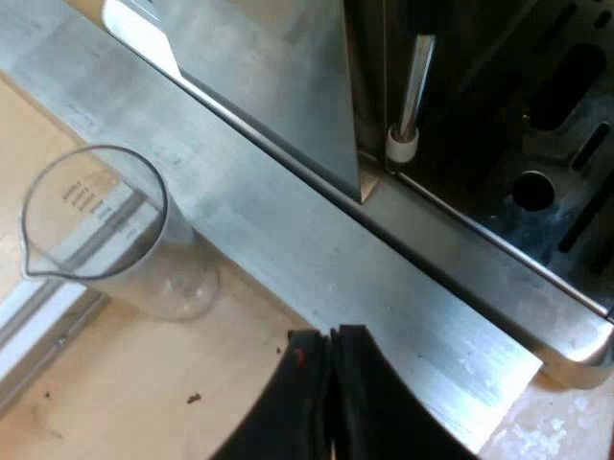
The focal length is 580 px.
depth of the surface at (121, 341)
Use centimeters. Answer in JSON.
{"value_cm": 30.4}
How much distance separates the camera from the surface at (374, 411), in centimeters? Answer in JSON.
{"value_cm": 8.4}
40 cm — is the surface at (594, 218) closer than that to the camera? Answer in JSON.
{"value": true}
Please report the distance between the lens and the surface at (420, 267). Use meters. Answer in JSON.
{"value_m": 0.262}
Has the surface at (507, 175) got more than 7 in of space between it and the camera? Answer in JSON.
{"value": true}
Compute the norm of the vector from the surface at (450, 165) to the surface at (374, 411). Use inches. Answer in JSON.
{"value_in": 7.9}
